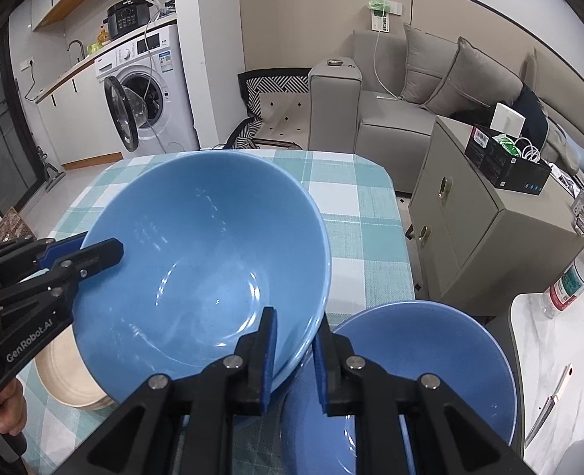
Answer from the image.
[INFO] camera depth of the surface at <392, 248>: 11.8 in
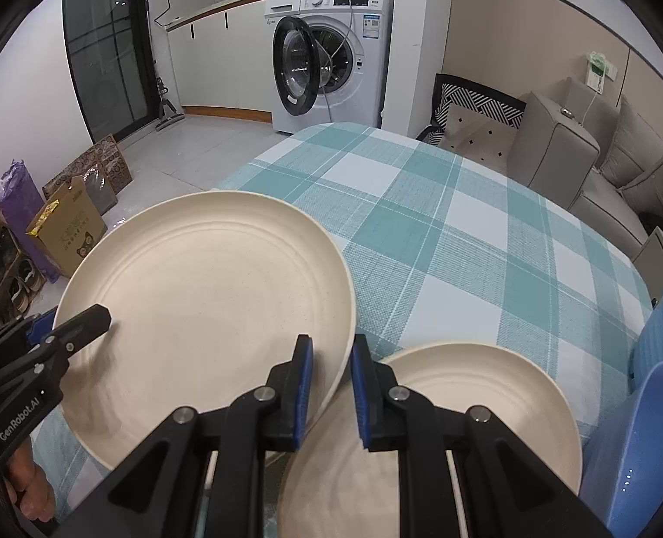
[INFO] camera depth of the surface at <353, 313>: 4.8 in
